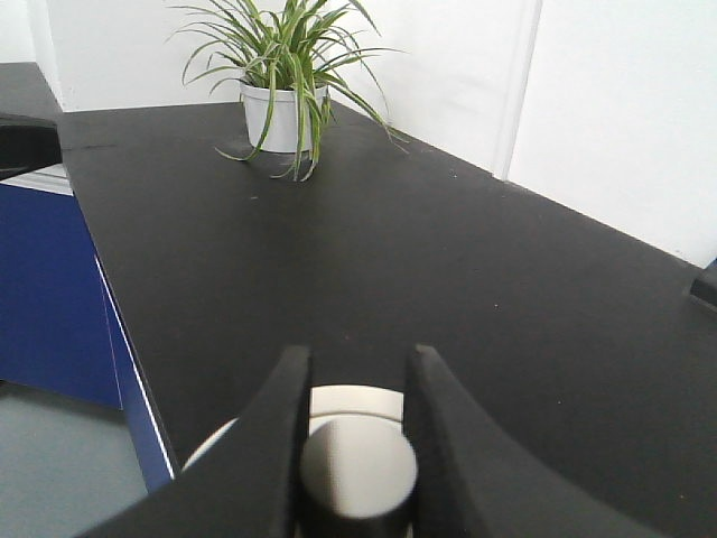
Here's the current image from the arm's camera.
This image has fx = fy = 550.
**Question:** distance from the surface at (481, 499) to the surface at (245, 372)? Use a full sentence.
**Answer:** The surface at (481, 499) and the surface at (245, 372) are 48.7 centimetres apart.

**Question:** Could you estimate how far the surface at (245, 372) is from the camera? Use a full sentence.
**Answer:** The range from the camera to the surface at (245, 372) is 53.1 centimetres.

**Question:** Estimate the distance between the camera and the surface at (161, 314). Use a full sentence.
**Answer:** The image puts the surface at (161, 314) at a depth of 60.8 centimetres.

**Question:** Find the distance between the surface at (627, 407) and the surface at (166, 206). Use a full sentence.
**Answer:** The actual distance between the surface at (627, 407) and the surface at (166, 206) is close to 68.3 centimetres.

**Question:** Is distance camera to the surface at (627, 407) smaller than 120 centimetres?
**Answer:** yes

**Question:** Give me the direct distance from the surface at (379, 52) to the surface at (578, 483). Use a full sentence.
**Answer:** The surface at (379, 52) and the surface at (578, 483) sit about 114.8 centimetres from each other.

**Question:** Estimate how far from the lens the surface at (166, 206) is. Use a full sentence.
**Answer:** The depth of the surface at (166, 206) is 86.1 centimetres.

